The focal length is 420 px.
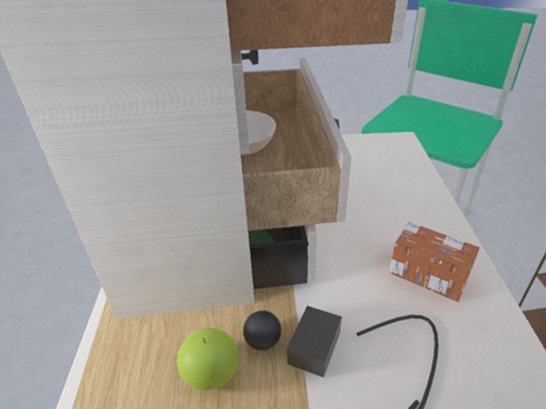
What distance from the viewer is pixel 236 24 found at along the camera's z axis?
0.444 meters

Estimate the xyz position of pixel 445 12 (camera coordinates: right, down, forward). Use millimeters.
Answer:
(652, -726, 1559)

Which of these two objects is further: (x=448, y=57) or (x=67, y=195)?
(x=448, y=57)

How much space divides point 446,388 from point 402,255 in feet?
0.693

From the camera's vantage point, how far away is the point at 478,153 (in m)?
1.432

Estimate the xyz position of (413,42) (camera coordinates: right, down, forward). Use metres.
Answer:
(0.572, -0.662, 1.692)

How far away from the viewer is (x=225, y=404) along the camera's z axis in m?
0.564

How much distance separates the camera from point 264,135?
2.652ft

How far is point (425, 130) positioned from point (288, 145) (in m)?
0.962

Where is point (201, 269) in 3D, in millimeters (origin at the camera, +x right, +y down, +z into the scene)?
(-105, 96, 632)

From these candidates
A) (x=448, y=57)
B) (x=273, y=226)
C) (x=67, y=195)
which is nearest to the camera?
(x=67, y=195)

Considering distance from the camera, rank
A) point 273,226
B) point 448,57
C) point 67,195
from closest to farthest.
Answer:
point 67,195 < point 273,226 < point 448,57

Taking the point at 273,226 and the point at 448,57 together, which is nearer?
the point at 273,226

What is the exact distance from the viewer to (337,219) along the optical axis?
2.047 feet

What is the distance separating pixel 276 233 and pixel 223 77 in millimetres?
401

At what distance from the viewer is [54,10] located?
0.403 meters

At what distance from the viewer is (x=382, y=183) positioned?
37.19 inches

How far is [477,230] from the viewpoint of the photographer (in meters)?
1.799

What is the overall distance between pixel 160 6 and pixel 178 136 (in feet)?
0.462

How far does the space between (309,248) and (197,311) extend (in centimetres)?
21.0

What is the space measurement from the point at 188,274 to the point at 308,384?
0.234m

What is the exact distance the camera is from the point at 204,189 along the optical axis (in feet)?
1.785

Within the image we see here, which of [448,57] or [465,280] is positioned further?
[448,57]
